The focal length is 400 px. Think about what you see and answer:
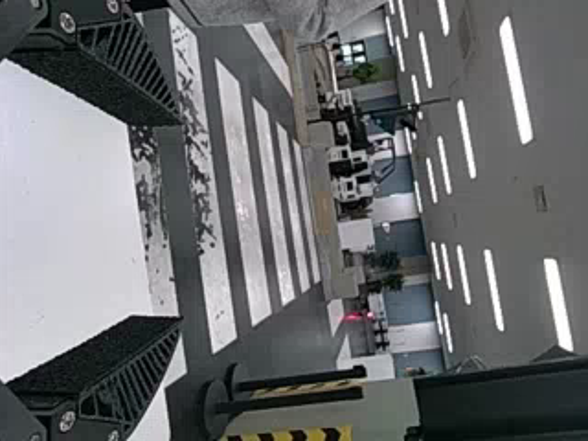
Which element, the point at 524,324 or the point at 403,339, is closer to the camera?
the point at 524,324

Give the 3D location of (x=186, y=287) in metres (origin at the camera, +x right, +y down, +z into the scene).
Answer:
(-0.611, 0.384, 2.336)

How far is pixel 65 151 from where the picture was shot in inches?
22.20

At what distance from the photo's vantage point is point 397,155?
1401.6 cm

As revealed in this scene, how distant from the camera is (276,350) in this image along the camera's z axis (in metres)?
3.702

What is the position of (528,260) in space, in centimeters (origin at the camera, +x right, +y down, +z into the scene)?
(267.0, 45.0, 435.1)

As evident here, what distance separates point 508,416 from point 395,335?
13683mm

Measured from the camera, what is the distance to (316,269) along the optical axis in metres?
6.340

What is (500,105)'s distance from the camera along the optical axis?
442.9cm

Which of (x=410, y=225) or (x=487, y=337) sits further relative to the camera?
(x=410, y=225)

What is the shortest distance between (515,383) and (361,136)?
9.012m

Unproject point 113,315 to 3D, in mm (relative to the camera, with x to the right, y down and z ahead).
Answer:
(-267, 140, 610)

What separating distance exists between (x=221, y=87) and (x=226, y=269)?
1.560 metres

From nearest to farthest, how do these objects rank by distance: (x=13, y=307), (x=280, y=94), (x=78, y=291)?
(x=13, y=307)
(x=78, y=291)
(x=280, y=94)

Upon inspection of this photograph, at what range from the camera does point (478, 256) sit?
6.692 meters

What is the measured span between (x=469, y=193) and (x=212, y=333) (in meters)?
5.567

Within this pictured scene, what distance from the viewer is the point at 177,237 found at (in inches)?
91.29

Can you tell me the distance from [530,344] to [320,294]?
294.2cm

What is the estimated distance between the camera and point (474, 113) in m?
5.567

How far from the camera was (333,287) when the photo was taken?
6.746 metres

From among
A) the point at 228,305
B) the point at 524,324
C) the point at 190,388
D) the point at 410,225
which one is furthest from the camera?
the point at 410,225

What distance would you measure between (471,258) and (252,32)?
5432mm

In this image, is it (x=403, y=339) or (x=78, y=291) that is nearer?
(x=78, y=291)
